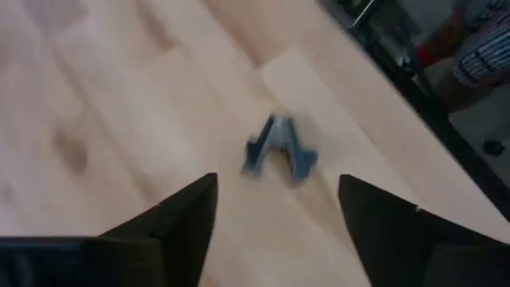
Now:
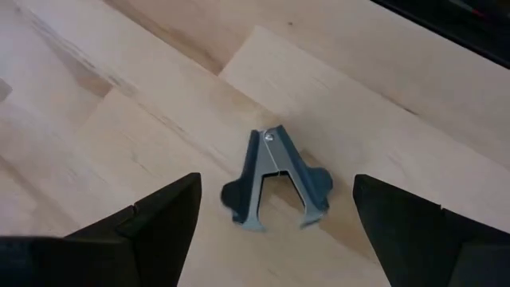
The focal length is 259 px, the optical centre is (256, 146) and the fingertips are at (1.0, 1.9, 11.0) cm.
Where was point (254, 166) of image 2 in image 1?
[265, 138]
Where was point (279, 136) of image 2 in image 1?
[288, 124]
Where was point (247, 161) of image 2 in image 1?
[262, 133]
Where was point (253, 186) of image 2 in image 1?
[262, 151]
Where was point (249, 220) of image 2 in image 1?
[253, 170]
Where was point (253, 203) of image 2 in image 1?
[259, 161]
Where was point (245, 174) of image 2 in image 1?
[259, 140]
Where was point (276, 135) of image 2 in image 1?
[287, 123]
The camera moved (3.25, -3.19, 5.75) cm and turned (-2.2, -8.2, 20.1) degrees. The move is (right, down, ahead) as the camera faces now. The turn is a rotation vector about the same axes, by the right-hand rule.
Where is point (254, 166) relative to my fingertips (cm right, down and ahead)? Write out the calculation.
Match in image 1: (265, 138)
Lens distortion: small
Corrected for the turn = (265, 138) rotated by (2.2, 8.2, -20.1) degrees = (297, 119)
Shift in y = 119 - 166 = -47 px
Pixels from centre = 119 - 146 = -27 px
Depth = (focal length · move down - pixels from centre · move ahead) / shift = (259 · (-3.19) - (-27) · 5.75) / (-47) = (-826.21 - (-155.25)) / (-47) = -670.96 / (-47) = 14.3 cm
Right of the camera = (x - centre x) · depth / focal length = (254 - 256) · 14.3 / 259 = -0.1 cm
Down from the camera = (y - centre y) · depth / focal length = (166 - 146) · 14.3 / 259 = 1.1 cm
Offset = (right, down, depth) - fingertips = (-0.1, 1.1, 14.3) - (1.0, 1.9, 11.0) = (-1.1, -0.8, 3.3) cm
Between the fingers? no
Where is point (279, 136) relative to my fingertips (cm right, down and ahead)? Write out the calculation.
Match in image 1: (288, 124)
Lens distortion: small
Corrected for the turn = (288, 124) rotated by (2.2, 8.2, -20.1) degrees = (314, 97)
Shift in y = 97 - 136 = -39 px
Pixels from centre = 97 - 146 = -49 px
Depth = (focal length · move down - pixels from centre · move ahead) / shift = (259 · (-3.19) - (-49) · 5.75) / (-39) = (-826.21 - (-281.75)) / (-39) = -544.46 / (-39) = 14.0 cm
Right of the camera = (x - centre x) · depth / focal length = (279 - 256) · 14.0 / 259 = 1.2 cm
Down from the camera = (y - centre y) · depth / focal length = (136 - 146) · 14.0 / 259 = -0.5 cm
Offset = (right, down, depth) - fingertips = (1.2, -0.5, 14.0) - (1.0, 1.9, 11.0) = (0.2, -2.4, 3.0) cm
Between the fingers? no
